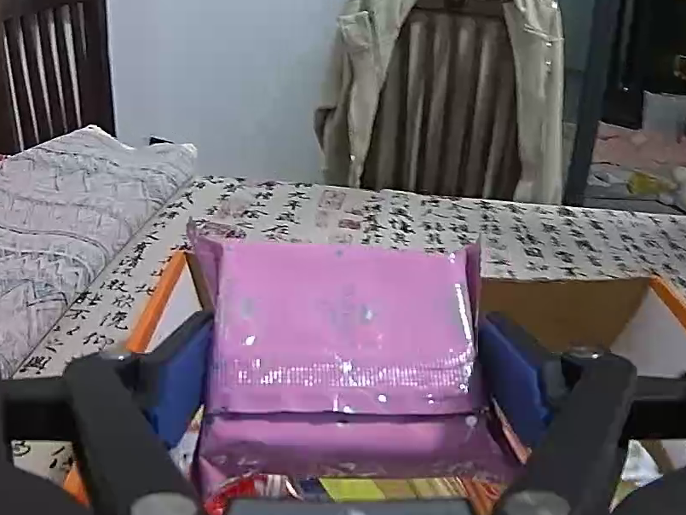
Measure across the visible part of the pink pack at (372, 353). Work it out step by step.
Actual span ≈ 5.7 cm
Edge pixels: (210, 361), (474, 349)
Span in pixels = sqrt((474 - 210)^2 + (361 - 349)^2) = 264 px
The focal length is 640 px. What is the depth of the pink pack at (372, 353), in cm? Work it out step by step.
Depth = focal length * actual span / span in pixels = 640 * 5.7 / 264 = 13.8 cm
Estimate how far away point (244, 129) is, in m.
1.916
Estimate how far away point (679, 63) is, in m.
3.276
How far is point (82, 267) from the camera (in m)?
0.451
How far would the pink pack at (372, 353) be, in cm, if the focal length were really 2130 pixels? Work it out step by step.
Depth = focal length * actual span / span in pixels = 2130 * 5.7 / 264 = 46.0 cm
